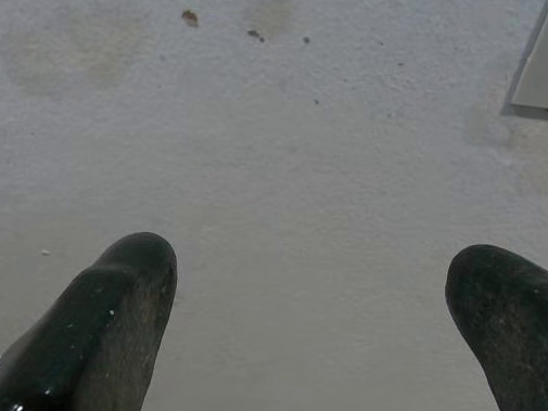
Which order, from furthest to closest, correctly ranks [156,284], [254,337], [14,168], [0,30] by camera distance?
[254,337]
[14,168]
[0,30]
[156,284]

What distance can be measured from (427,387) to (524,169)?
0.207 meters

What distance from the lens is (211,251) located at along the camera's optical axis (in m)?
0.304

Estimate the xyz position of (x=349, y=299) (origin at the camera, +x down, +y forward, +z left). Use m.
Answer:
(0.071, 0.329, -0.057)

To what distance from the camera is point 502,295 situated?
8.1 centimetres

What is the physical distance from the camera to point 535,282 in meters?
0.077

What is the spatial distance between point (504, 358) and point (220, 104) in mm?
212

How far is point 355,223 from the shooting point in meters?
0.299

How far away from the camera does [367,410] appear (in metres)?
0.388

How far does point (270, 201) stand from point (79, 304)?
0.733 ft

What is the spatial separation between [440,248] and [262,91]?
167 millimetres

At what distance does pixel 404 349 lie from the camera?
355 millimetres

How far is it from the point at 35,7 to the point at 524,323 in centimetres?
26.0

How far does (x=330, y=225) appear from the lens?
299mm

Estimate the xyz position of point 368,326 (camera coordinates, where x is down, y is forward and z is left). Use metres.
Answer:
(0.096, 0.342, -0.074)

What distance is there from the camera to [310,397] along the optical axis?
0.377 meters

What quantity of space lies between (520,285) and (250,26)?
20.4 cm

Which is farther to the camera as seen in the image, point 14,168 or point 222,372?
point 222,372

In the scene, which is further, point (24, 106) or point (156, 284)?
point (24, 106)

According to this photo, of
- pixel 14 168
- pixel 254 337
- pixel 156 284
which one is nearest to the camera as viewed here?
pixel 156 284

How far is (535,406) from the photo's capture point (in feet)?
0.228

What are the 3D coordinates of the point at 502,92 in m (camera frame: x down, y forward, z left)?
(-0.067, 0.260, -0.136)

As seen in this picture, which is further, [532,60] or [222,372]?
[222,372]
